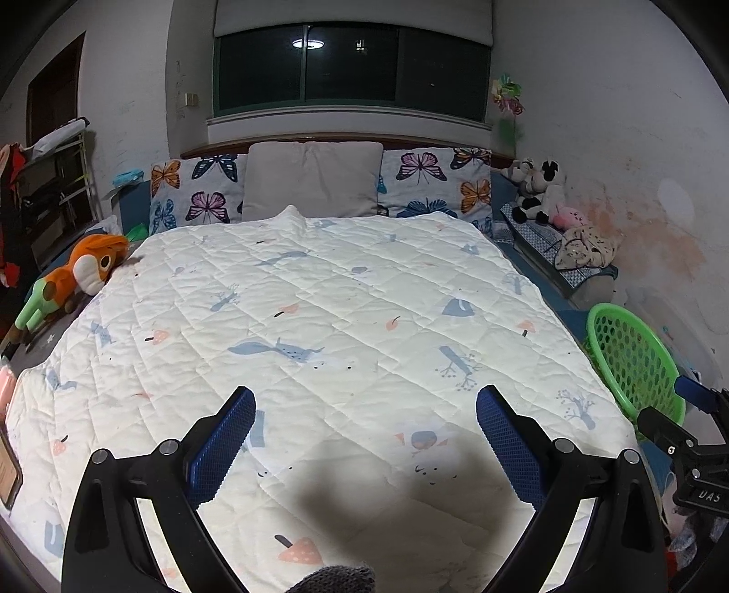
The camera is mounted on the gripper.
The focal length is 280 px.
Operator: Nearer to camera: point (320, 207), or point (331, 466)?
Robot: Point (331, 466)
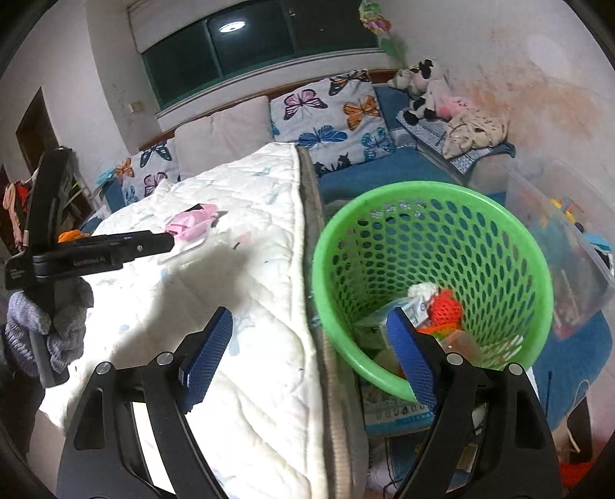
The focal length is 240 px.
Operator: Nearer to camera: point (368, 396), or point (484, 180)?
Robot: Point (368, 396)
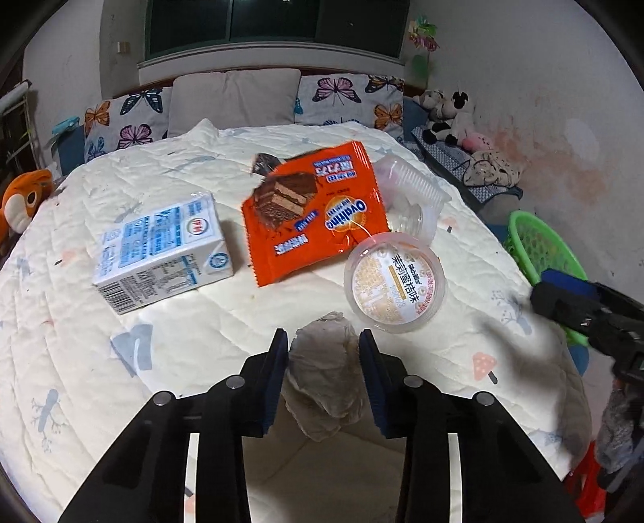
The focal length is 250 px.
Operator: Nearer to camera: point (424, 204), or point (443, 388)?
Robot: Point (443, 388)
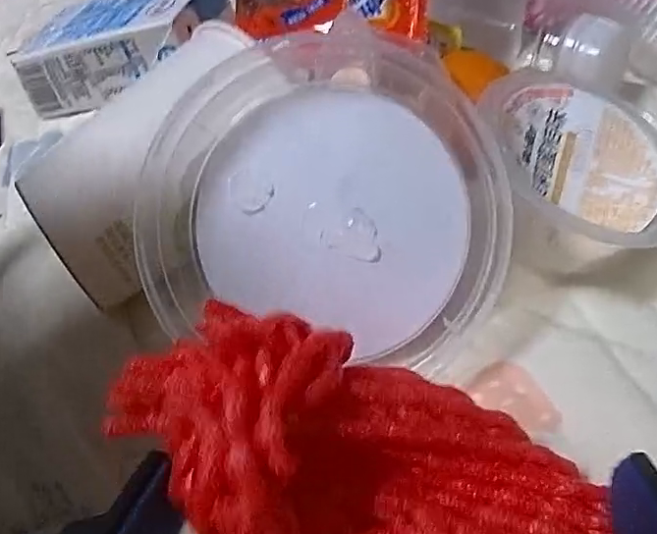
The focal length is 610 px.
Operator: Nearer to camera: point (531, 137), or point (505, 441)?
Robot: Point (505, 441)
